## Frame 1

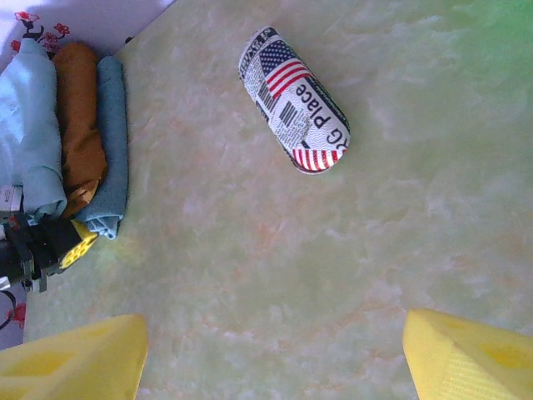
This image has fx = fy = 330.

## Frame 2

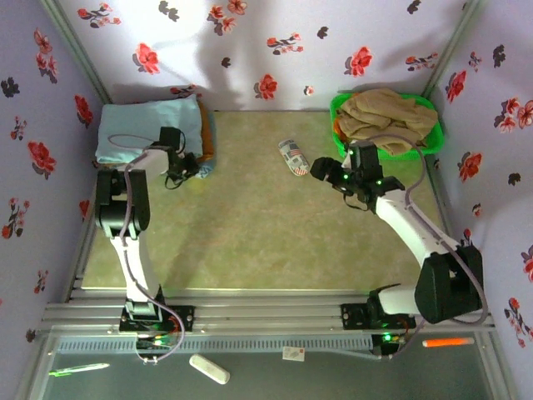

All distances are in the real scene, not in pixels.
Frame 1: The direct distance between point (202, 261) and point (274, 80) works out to 20 centimetres.
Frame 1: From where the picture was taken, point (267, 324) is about 29 centimetres away.
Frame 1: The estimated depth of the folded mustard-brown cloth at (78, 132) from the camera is 44 centimetres.
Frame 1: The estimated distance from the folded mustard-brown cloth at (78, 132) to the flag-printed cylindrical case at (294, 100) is 34 centimetres.
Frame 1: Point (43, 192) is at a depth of 39 centimetres.
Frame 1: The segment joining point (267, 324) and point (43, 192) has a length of 31 centimetres.
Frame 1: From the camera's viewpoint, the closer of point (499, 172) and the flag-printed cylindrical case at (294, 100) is point (499, 172).
